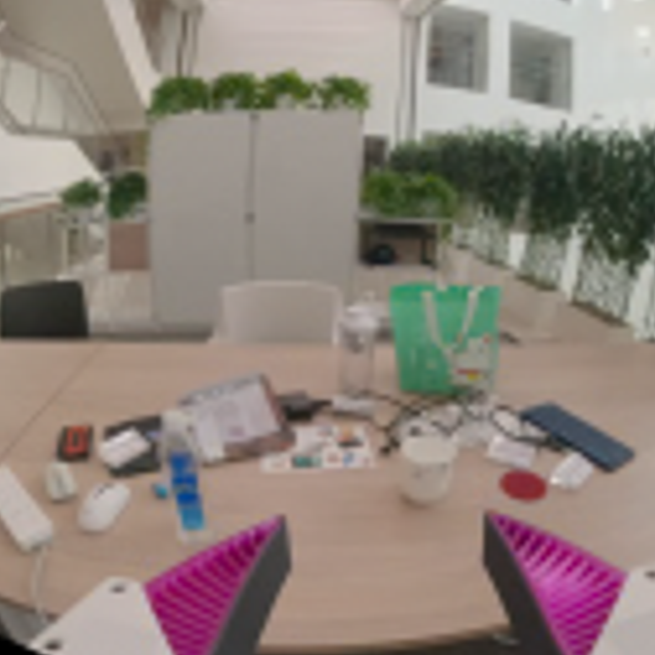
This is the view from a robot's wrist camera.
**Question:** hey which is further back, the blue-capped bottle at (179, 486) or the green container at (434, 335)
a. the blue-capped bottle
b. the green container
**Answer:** b. the green container

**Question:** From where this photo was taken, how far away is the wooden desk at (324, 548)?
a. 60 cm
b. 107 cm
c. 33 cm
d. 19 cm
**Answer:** a. 60 cm

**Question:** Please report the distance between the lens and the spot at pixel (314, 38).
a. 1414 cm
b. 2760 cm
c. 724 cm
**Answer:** c. 724 cm

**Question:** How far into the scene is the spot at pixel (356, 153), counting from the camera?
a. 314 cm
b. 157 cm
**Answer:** a. 314 cm

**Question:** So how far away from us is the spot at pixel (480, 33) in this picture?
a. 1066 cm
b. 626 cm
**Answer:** b. 626 cm

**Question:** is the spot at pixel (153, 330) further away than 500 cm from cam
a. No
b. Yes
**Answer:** a. No

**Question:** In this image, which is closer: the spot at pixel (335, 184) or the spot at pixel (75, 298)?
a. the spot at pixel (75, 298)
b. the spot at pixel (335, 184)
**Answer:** a. the spot at pixel (75, 298)

